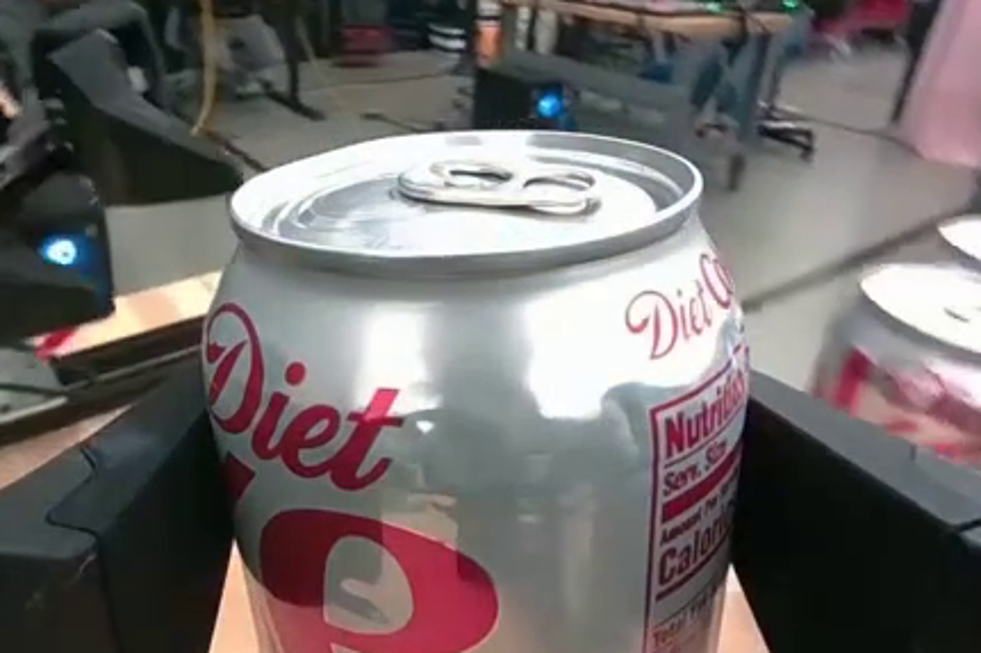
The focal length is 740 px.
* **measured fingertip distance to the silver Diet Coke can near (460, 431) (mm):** 41
